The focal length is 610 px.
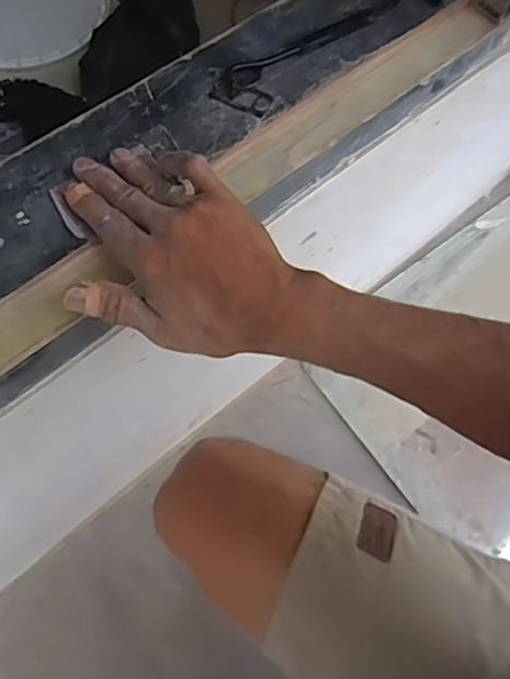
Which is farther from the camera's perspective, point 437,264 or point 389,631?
point 437,264

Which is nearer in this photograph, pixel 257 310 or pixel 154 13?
pixel 257 310

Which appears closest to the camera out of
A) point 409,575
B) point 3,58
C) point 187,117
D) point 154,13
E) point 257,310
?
point 257,310

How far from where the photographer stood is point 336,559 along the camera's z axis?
47.8cm

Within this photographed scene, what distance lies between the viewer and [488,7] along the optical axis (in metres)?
0.488

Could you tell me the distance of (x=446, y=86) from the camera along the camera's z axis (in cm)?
51.4

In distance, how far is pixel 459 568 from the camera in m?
0.496

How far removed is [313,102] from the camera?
0.445m

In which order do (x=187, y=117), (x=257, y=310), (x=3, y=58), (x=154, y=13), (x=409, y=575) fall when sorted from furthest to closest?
(x=3, y=58)
(x=154, y=13)
(x=409, y=575)
(x=187, y=117)
(x=257, y=310)

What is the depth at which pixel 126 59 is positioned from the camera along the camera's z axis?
830 mm

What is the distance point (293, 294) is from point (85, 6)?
0.941 meters

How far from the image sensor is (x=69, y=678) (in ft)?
2.350

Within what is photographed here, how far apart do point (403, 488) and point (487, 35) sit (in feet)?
1.765

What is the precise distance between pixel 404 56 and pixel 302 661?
0.463m

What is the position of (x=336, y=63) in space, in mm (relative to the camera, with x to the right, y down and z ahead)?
(64, -217, 459)

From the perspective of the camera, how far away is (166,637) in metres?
0.748

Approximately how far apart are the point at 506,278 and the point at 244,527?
60.6cm

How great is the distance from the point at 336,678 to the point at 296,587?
0.070 metres

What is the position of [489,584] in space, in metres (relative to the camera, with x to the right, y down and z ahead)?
(0.169, 0.173, 0.492)

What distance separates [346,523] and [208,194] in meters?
0.273

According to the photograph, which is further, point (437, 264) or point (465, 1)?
point (437, 264)

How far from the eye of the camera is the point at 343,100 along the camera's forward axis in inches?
17.61

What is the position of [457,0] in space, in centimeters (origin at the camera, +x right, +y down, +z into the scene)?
(17.3, -28.9, 49.8)
